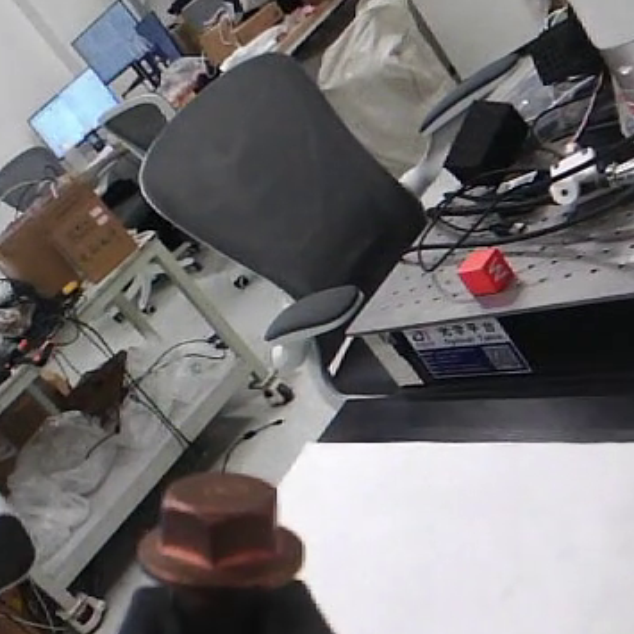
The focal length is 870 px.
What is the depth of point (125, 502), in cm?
259.5
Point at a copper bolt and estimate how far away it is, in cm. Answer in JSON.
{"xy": [218, 538], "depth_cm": 9.8}
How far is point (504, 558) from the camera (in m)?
0.635
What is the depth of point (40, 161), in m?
3.870
